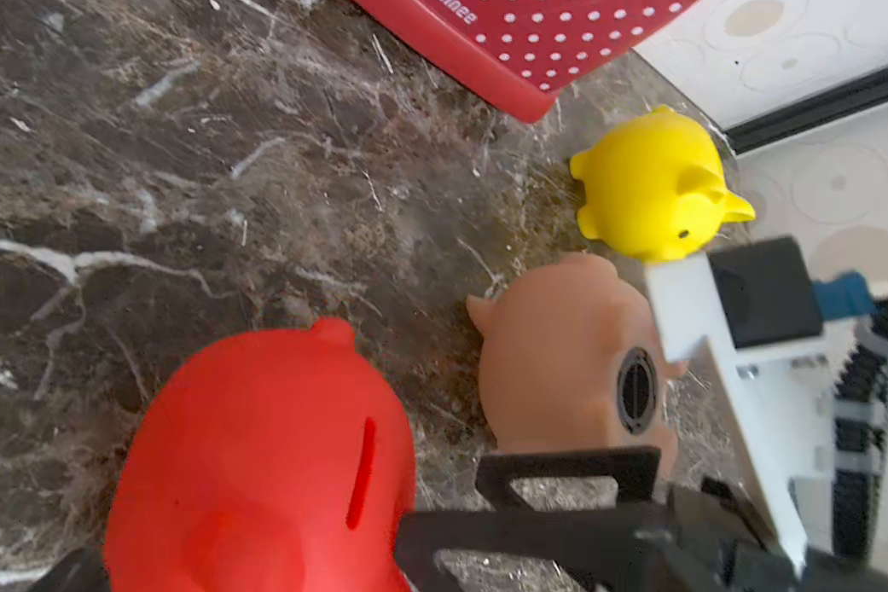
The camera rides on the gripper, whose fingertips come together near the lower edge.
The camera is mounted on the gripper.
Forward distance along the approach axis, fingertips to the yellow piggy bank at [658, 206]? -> 0.343 metres
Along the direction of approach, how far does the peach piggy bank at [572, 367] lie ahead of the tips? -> 0.182 metres
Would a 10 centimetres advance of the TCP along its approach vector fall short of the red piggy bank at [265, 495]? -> no
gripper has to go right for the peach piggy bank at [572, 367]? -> yes
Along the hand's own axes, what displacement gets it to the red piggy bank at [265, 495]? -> 0.031 metres left / 0.041 metres down / 0.054 metres forward
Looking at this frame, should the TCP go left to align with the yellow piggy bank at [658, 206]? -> no
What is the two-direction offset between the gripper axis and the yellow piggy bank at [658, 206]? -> 0.216 metres right / 0.076 metres down
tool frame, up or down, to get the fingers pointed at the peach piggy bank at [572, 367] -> down
